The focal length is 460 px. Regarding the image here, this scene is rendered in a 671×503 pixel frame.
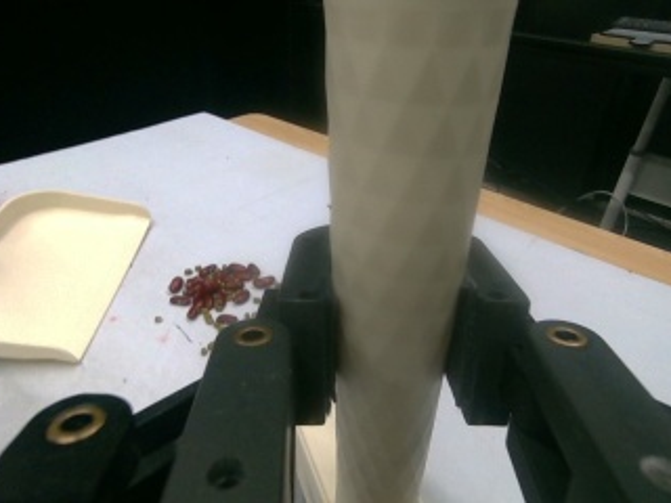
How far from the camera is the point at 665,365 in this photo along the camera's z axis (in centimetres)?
28.8

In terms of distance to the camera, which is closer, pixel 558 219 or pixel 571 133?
pixel 558 219

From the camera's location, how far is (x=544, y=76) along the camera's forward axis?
1.66 m

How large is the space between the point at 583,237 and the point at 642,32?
924 mm

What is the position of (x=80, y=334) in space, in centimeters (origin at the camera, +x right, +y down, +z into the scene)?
(-16.7, 5.4, 30.3)

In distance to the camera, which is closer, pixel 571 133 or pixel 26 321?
pixel 26 321

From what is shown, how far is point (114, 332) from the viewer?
0.31m

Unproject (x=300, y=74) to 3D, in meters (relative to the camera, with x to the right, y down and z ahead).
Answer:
(-0.119, -0.615, 1.582)

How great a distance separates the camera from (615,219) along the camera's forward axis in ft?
4.82

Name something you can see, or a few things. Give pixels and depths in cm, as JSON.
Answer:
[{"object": "beans", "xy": [219, 290], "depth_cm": 34.5}]

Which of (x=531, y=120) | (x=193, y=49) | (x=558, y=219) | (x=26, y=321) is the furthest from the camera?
(x=531, y=120)

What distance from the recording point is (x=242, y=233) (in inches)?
16.23

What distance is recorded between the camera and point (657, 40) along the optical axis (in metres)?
0.98

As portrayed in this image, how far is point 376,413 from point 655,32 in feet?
4.42

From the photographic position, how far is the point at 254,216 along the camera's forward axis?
1.440 ft

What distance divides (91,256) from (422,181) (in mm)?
367

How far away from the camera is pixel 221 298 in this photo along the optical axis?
1.106 ft

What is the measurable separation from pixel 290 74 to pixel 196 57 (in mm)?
383
